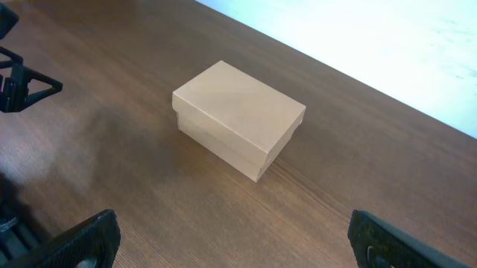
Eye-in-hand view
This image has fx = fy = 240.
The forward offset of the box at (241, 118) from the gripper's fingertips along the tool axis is 11.9 inches.
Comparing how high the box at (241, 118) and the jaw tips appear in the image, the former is higher.
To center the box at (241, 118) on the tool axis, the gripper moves 0.2 inches to the right and 2.9 inches down.
